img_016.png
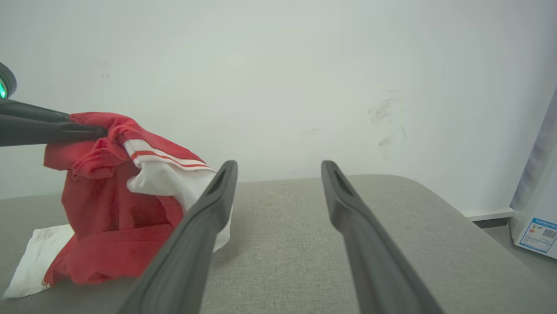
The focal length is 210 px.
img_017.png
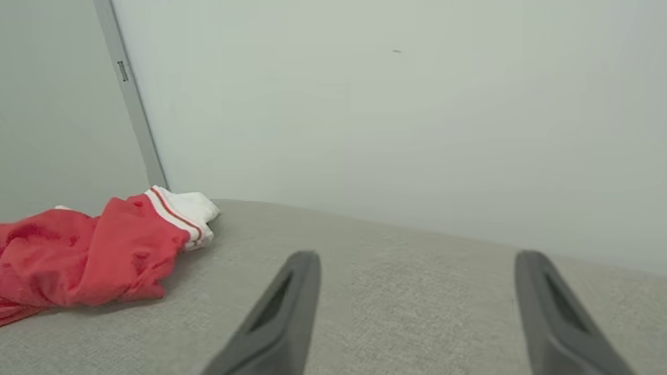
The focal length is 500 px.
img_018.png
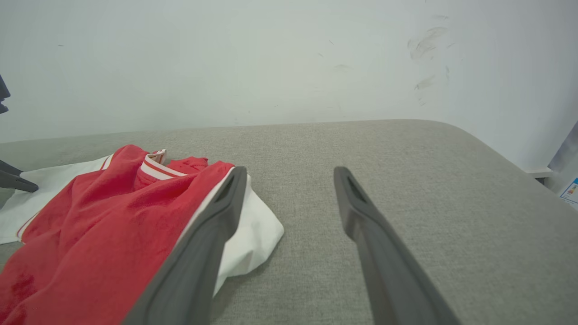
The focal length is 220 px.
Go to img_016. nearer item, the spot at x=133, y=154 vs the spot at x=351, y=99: spot at x=133, y=154
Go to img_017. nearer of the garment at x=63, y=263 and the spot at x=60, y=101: garment at x=63, y=263
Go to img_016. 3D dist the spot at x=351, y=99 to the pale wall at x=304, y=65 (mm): 156
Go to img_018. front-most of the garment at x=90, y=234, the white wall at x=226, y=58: garment
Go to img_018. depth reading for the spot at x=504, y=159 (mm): 296
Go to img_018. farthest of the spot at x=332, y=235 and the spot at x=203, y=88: spot at x=203, y=88
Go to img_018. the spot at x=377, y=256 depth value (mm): 67
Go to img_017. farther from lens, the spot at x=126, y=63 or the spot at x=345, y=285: spot at x=126, y=63
